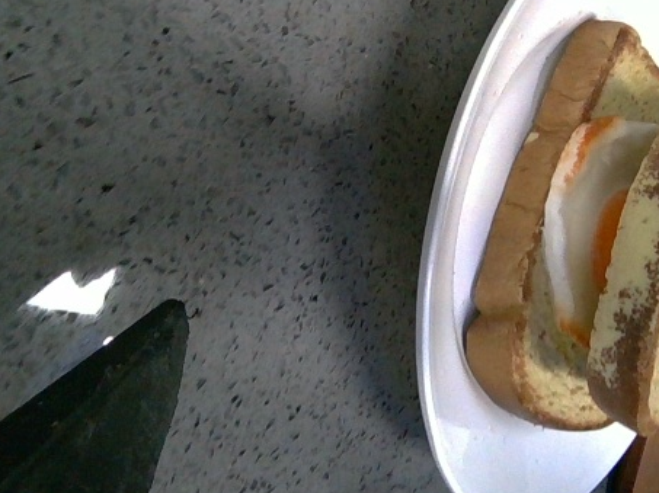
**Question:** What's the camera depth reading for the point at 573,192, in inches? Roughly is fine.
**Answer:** 7

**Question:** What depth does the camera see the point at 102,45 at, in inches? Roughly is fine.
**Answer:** 4

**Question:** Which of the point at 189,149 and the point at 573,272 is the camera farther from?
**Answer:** point at 573,272

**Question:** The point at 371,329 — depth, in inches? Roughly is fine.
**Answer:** 7

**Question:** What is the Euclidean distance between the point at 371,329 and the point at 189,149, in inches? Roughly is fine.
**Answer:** 3

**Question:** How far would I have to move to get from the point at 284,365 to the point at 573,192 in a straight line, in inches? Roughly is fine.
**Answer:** 4

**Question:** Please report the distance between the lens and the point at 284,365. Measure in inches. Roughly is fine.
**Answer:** 6

